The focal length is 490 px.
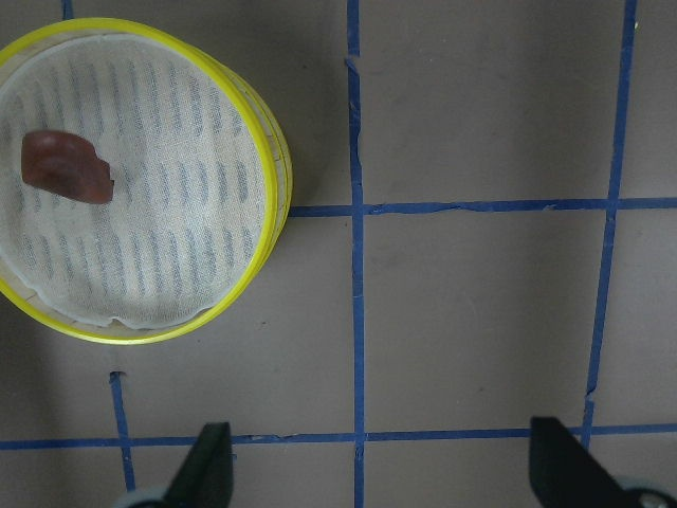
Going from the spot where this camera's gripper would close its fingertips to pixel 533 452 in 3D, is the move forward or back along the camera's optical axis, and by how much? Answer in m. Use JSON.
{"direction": "back", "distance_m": 0.018}

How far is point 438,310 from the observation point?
1.548ft

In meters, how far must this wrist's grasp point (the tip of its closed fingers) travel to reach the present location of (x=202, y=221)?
0.243

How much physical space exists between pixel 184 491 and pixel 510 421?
0.458m

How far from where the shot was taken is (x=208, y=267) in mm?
366

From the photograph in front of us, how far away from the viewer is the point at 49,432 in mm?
498

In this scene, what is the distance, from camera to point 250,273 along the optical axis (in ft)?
1.132

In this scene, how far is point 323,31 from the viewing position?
411 millimetres

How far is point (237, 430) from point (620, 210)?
1.399ft

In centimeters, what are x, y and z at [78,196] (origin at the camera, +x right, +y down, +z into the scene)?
(-17.5, -4.0, 32.8)

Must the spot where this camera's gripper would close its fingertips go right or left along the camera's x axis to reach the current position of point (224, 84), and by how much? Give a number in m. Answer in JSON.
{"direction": "left", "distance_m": 0.083}

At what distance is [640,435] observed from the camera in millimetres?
506

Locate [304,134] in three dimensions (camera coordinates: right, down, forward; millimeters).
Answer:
(-31, -106, 432)

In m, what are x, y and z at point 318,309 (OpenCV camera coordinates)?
(-0.020, 0.052, 0.471)

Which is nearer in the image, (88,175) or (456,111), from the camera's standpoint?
(88,175)

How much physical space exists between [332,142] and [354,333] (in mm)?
182

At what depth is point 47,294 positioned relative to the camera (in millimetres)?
363

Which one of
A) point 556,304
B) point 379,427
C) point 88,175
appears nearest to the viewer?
point 88,175

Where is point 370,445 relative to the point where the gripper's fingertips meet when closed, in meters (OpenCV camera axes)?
(0.020, 0.138, 0.346)

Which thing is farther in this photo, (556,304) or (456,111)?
(556,304)

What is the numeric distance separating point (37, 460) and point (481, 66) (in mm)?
580

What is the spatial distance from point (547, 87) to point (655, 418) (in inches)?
13.89

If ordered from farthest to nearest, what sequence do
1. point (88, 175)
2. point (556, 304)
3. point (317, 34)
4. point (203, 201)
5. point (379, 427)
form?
point (379, 427) → point (556, 304) → point (317, 34) → point (203, 201) → point (88, 175)

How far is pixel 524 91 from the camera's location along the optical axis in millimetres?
424

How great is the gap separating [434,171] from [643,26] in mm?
210

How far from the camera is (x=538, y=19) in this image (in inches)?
16.14
